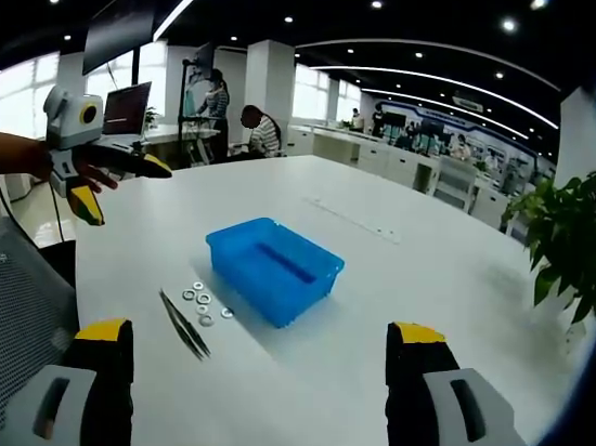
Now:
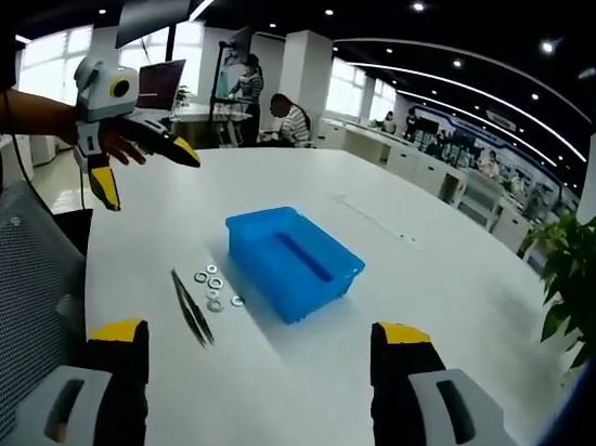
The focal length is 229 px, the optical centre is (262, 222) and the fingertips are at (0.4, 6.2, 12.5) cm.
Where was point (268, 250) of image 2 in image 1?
[250, 261]
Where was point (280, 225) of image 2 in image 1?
[258, 236]
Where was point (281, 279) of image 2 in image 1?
[265, 287]
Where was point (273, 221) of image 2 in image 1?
[252, 233]
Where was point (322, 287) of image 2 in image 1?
[306, 289]
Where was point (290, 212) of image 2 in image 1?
[268, 222]
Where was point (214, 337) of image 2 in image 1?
[209, 350]
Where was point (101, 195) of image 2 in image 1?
[83, 213]
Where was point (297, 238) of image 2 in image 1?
[276, 246]
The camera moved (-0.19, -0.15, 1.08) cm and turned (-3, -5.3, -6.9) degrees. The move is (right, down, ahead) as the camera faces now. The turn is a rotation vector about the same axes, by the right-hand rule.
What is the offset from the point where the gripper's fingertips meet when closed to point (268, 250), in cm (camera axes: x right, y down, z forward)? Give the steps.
In image 1: (250, 261)
Lens distortion: small
With the camera's turn undone = (250, 261) rotated by (3, 5.3, 6.9) degrees = (267, 248)
Shift in y = 248 - 250 = -2 px, too small to triangulate
Estimated depth ≈ 35.3 cm
Right of the camera = (x - centre x) · depth / focal length = (268 - 262) · 35.3 / 229 = 0.9 cm
Down from the camera = (y - centre y) · depth / focal length = (250 - 222) · 35.3 / 229 = 4.3 cm
From the fingertips = (right, down, depth) - fingertips = (0.9, 4.3, 35.3) - (0.4, 6.2, 12.5) = (0.5, -1.9, 22.8) cm
Would closing now pinch that exact spot? no
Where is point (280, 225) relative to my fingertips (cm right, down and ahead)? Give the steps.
In image 1: (258, 236)
Lens distortion: small
With the camera's turn undone = (258, 236) rotated by (3, 5.3, 6.9) degrees = (278, 225)
Shift in x = 278 - 280 = -2 px, too small to triangulate
Estimated depth ≈ 38.4 cm
Right of the camera = (x - centre x) · depth / focal length = (280 - 262) · 38.4 / 229 = 3.0 cm
Down from the camera = (y - centre y) · depth / focal length = (225 - 222) · 38.4 / 229 = 0.5 cm
From the fingertips = (right, down, depth) - fingertips = (3.0, 0.5, 38.4) - (0.4, 6.2, 12.5) = (2.6, -5.7, 25.9) cm
Would closing now pinch that exact spot? no
